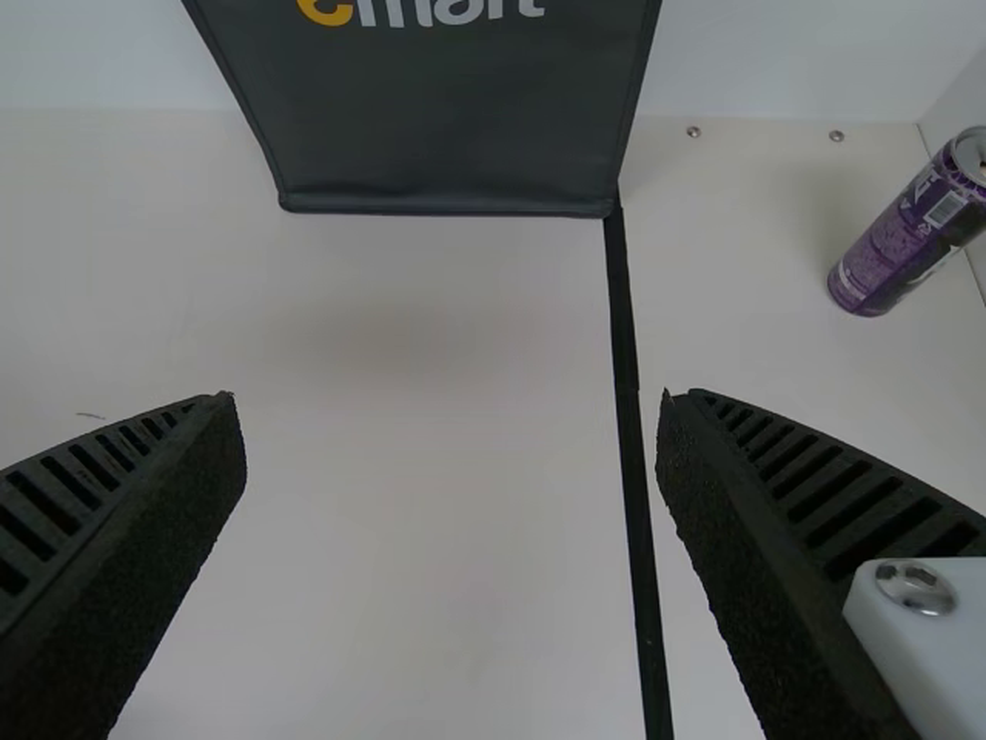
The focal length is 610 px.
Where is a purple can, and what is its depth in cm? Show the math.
Location: (909, 232)
Endpoints: (893, 199), (954, 254)
Size in the image = √((954 - 893)² + (254 - 199)²) = 82 px
Physical size ≈ 5.5 cm
Depth = focal length · physical size / size in the image = 610 · 5.5 / 82 = 40.9 cm
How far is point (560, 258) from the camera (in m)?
0.525
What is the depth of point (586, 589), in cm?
41.1
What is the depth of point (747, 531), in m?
0.077
